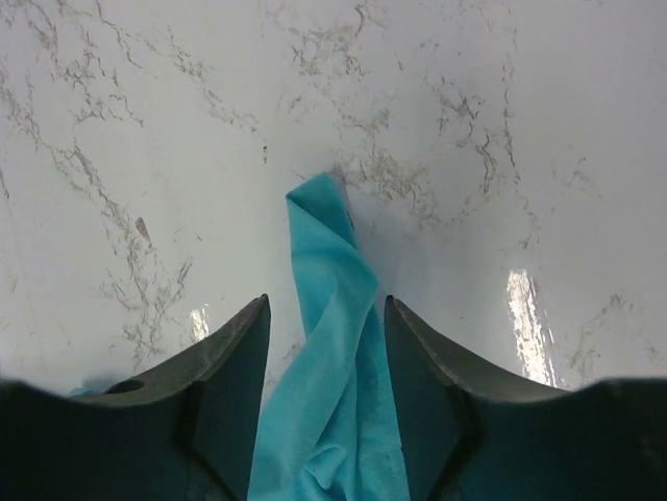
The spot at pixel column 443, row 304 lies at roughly 191 millimetres from the camera.
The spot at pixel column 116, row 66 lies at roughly 244 millimetres from the camera.
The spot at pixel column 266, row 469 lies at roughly 198 millimetres from the camera.
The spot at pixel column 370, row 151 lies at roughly 197 millimetres from the camera.
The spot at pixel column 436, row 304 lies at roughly 192 millimetres from the camera.
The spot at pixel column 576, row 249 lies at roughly 171 millimetres from the camera.
